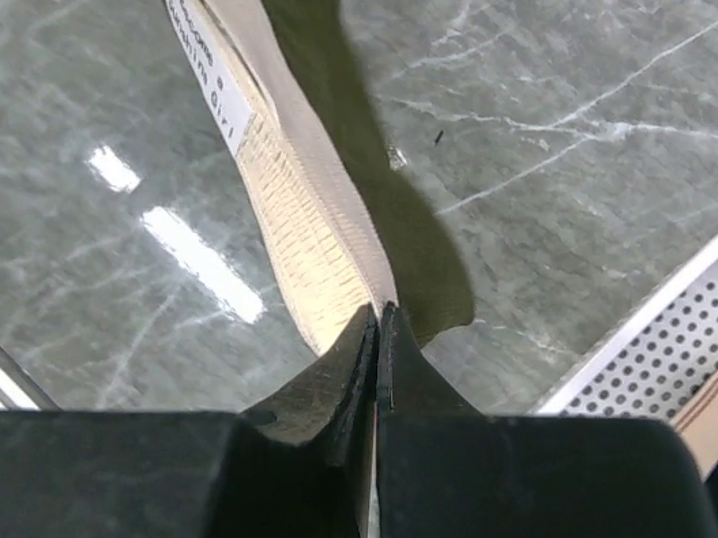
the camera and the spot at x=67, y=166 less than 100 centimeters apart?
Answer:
Yep.
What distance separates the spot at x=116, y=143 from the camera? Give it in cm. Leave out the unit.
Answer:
41.1
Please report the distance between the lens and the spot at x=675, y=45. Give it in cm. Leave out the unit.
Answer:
36.4
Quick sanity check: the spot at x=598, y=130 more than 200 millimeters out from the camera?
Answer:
Yep.
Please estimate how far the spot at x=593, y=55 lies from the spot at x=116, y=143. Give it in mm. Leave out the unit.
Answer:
359
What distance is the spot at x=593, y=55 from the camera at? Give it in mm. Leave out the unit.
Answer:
371
